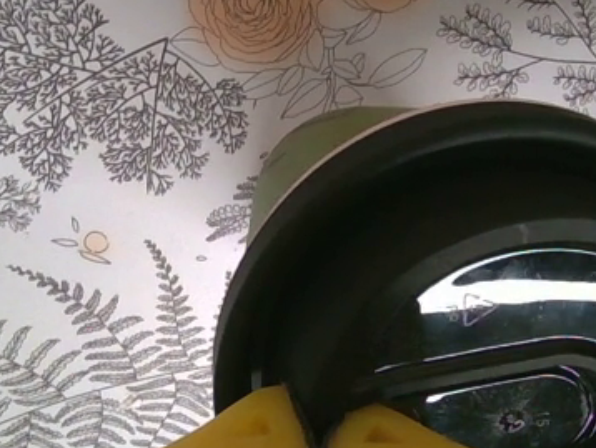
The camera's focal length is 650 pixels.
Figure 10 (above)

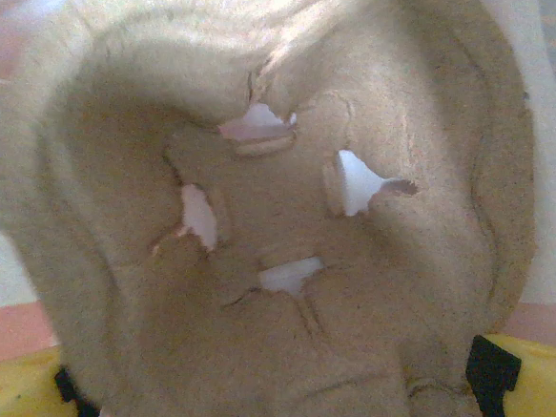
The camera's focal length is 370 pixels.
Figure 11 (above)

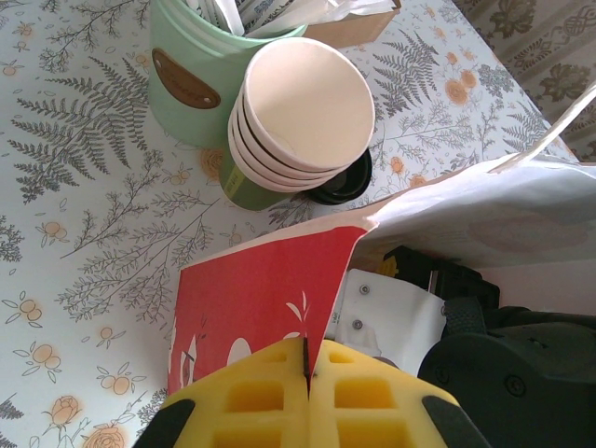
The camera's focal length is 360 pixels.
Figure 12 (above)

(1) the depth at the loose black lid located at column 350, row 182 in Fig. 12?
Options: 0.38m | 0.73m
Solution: 0.38m
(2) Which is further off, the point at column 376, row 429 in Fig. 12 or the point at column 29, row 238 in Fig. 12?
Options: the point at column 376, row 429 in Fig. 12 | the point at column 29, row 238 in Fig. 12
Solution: the point at column 29, row 238 in Fig. 12
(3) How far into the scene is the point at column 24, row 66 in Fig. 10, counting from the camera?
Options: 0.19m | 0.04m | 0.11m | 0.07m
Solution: 0.19m
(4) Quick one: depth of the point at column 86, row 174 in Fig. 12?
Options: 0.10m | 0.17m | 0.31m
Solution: 0.31m
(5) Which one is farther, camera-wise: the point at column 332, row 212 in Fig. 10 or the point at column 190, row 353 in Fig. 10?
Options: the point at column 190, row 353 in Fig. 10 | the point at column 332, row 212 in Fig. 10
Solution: the point at column 190, row 353 in Fig. 10
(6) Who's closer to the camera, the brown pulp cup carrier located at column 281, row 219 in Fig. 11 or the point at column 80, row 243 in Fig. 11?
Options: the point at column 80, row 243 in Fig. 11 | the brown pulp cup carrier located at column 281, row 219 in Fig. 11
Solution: the point at column 80, row 243 in Fig. 11
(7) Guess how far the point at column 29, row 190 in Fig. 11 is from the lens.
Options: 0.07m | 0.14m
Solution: 0.07m
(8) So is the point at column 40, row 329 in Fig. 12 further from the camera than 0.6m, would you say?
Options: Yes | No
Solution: No
